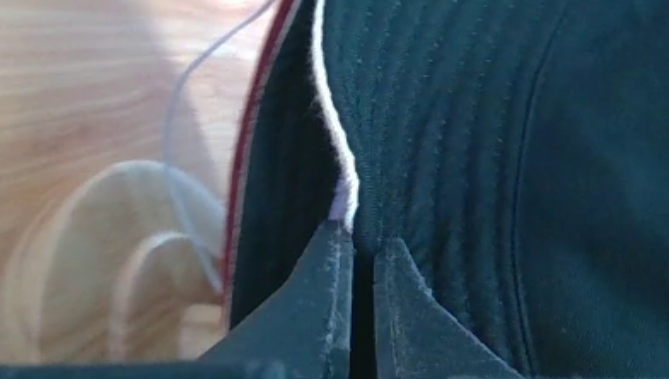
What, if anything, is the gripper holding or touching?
The tip of the left gripper finger appears to be touching a white cord.
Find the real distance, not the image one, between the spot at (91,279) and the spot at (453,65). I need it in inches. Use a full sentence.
The distance of the spot at (91,279) from the spot at (453,65) is about 6.0in.
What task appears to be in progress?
The gripper appears to be manipulating a dark fabric item with stitched rows, possibly to grasp or move it.
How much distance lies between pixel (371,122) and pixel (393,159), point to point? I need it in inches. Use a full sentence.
The straight-line distance between pixel (371,122) and pixel (393,159) is 0.5in.
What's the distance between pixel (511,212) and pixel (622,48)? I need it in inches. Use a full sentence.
The Euclidean distance from pixel (511,212) to pixel (622,48) measures 2.5in.
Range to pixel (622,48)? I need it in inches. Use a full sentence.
In camera coordinates, pixel (622,48) has a depth of 8.4in.
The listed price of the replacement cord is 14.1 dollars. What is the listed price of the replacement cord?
14.1 dollars
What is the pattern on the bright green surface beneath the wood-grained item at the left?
The surface at the left is not bright green; it is a light brown, wood-grained surface.
